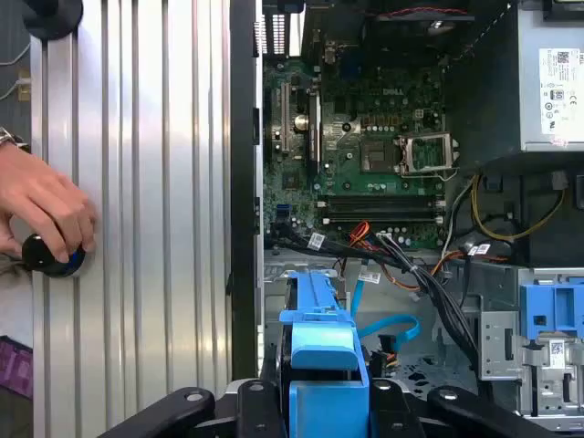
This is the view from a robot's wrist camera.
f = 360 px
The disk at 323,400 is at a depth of 10.4 cm.
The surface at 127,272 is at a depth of 47.2 cm.
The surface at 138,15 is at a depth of 48.1 cm.
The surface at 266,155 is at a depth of 45.9 cm.
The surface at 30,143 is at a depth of 49.1 cm.
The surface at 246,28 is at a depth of 30.0 cm.
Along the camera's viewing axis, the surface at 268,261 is 46.8 cm out.
